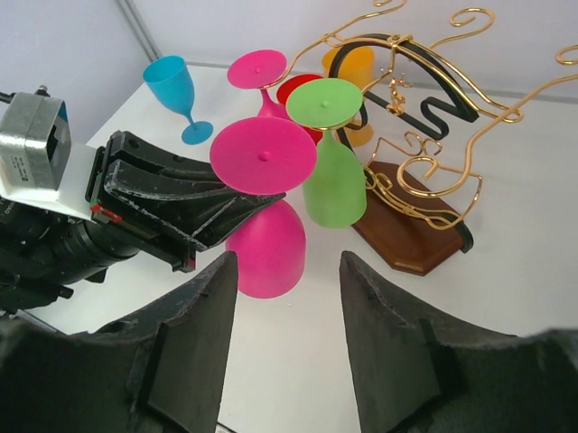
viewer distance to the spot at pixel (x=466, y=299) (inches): 18.9
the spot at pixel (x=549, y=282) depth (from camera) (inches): 18.6
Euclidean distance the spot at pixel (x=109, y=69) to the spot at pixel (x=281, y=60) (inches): 28.7
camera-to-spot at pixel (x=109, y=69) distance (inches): 36.8
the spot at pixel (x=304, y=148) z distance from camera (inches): 9.9
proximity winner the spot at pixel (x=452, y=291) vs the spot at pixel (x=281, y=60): spot at pixel (x=281, y=60)
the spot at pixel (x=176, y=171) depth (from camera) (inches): 10.0
